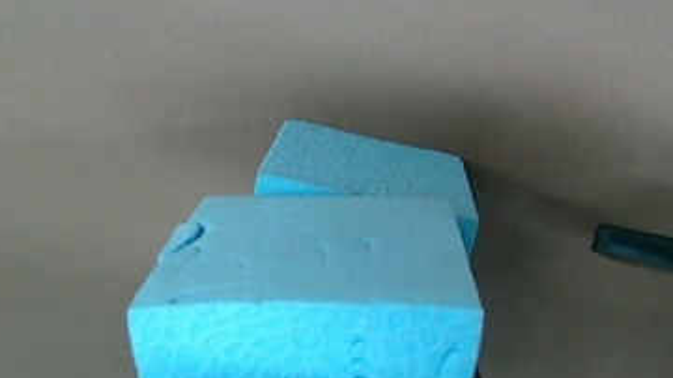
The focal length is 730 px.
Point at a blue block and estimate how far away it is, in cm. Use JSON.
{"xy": [307, 330], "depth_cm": 12.2}
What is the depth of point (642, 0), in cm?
22.9
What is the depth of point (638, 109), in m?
0.236
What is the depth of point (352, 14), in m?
0.232
